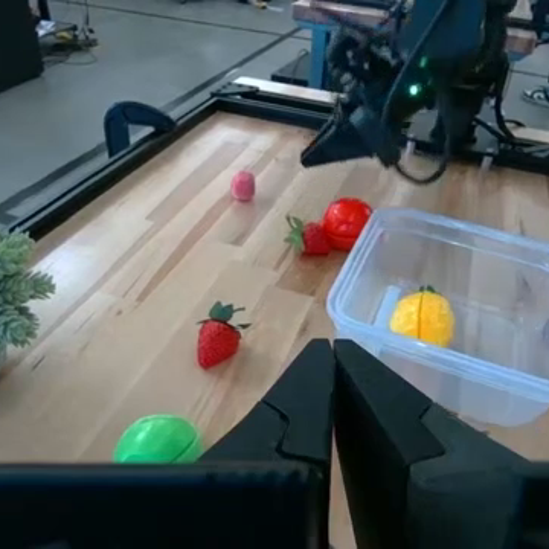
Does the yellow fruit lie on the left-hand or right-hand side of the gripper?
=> right
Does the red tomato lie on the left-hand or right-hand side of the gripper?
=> right
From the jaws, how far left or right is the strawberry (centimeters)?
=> It comes to 0.4 cm left.
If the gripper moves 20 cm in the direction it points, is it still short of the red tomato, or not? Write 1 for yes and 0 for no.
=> 1
